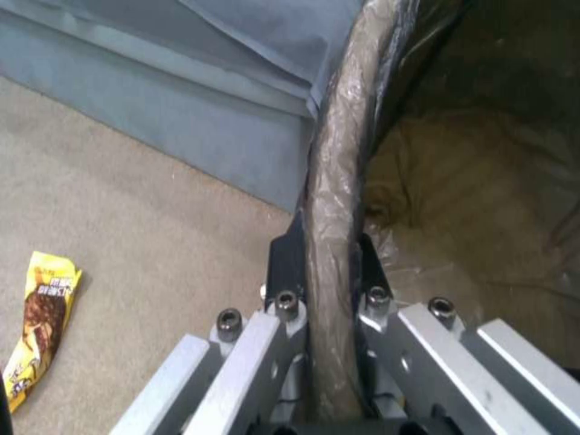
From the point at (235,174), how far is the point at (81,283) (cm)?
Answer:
Close to 30.7cm.
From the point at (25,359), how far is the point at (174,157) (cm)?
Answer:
Close to 38.3cm.
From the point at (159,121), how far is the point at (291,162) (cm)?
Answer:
Close to 30.9cm.
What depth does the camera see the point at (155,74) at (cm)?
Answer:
54.5cm, roughly.
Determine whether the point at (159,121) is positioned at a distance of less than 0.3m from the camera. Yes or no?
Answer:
no
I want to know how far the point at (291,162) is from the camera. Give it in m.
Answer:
It's about 0.514m away.
